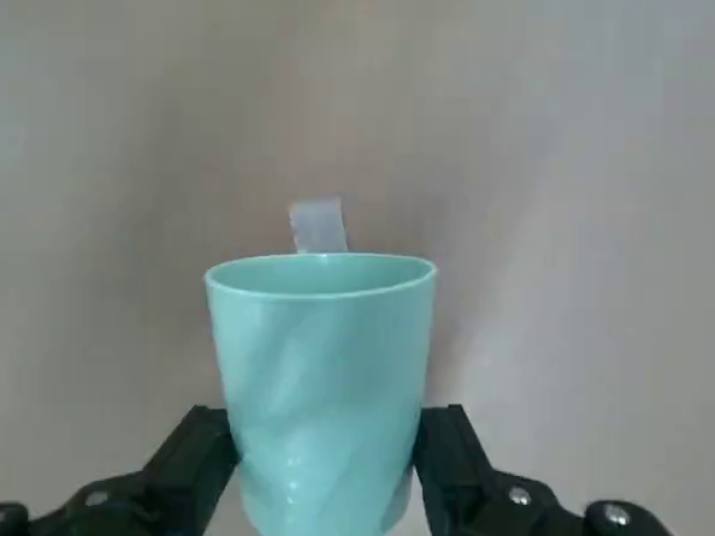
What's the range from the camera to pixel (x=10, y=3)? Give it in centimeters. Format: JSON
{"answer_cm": 29.7}
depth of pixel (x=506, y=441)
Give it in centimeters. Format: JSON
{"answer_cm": 25.5}
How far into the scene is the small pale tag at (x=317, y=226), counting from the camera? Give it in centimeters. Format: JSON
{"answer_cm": 27.1}
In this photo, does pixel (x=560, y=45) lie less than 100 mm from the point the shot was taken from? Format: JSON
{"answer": false}
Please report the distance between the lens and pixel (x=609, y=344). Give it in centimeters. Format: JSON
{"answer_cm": 25.3}
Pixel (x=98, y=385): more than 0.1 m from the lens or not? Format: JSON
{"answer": true}
